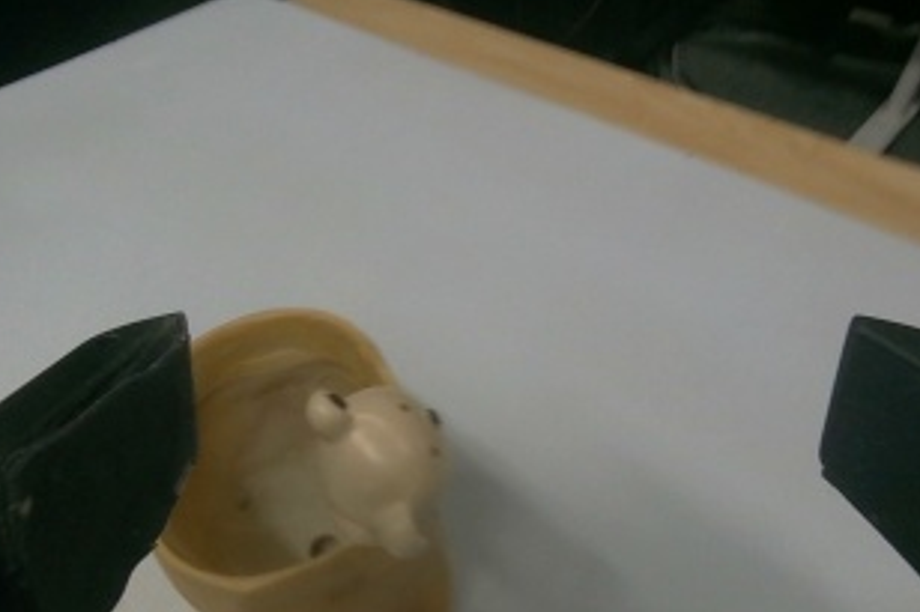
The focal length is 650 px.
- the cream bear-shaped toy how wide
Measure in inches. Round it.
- approximately 1 inch
